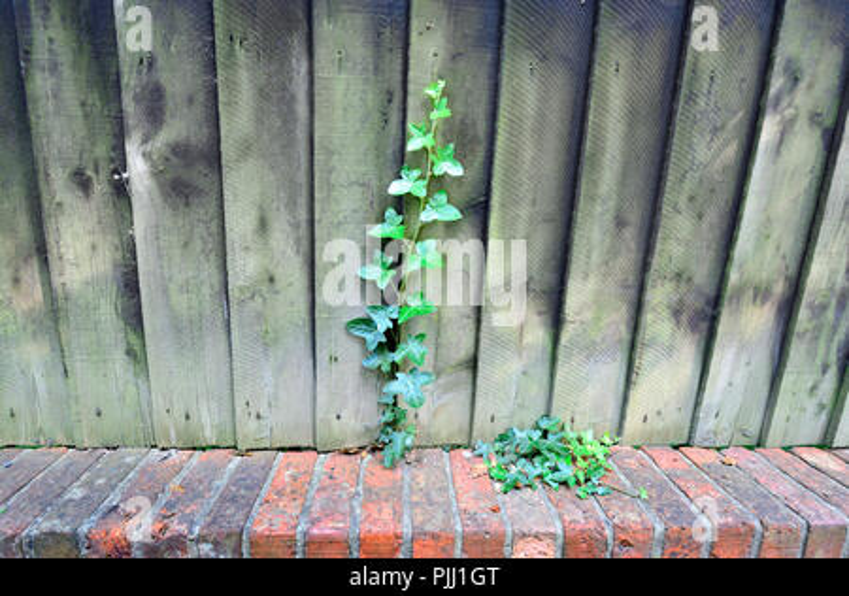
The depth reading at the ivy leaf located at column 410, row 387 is 84.3 cm.
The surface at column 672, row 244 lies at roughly 86.1 cm from the camera.
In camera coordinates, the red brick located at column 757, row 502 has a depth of 81.4 cm.
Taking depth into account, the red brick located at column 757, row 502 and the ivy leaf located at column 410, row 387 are 52.9 cm apart.
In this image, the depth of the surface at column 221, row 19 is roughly 76.3 cm.
